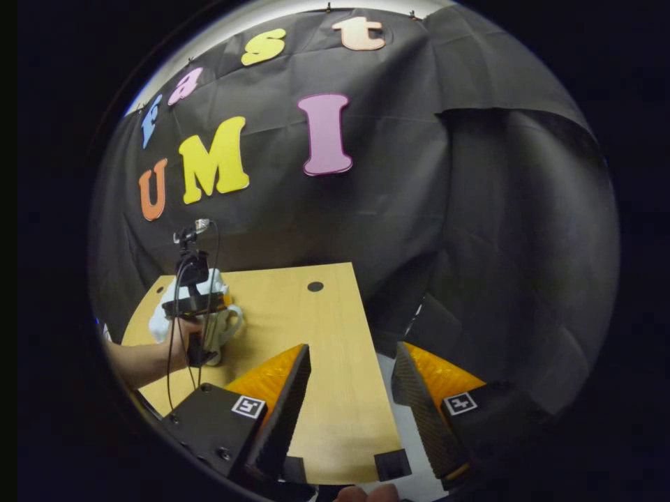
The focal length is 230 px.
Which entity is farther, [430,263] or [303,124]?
[430,263]

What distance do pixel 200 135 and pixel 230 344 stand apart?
827 millimetres

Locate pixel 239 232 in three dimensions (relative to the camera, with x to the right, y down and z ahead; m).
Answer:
(-0.365, -0.087, 0.828)

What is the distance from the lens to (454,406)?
0.188 ft

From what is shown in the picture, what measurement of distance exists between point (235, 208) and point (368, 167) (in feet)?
1.650

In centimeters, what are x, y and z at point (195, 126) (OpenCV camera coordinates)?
(-53.1, -54.9, 62.1)

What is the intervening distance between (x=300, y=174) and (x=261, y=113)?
30.6 cm

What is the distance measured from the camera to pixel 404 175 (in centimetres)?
75.4

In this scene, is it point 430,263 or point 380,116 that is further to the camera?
point 430,263

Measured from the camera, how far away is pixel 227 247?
2.799 ft

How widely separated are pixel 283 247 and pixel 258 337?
16.00 inches

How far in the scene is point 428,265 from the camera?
92.7 centimetres

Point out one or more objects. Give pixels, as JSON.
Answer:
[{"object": "table", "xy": [296, 321]}, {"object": "suitcase", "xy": [229, 325]}]

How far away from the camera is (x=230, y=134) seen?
66.1 centimetres

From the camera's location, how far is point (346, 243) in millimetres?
865

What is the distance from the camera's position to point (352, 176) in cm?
74.9

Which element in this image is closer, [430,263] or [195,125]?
[195,125]

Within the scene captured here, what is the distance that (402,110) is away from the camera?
0.643 meters
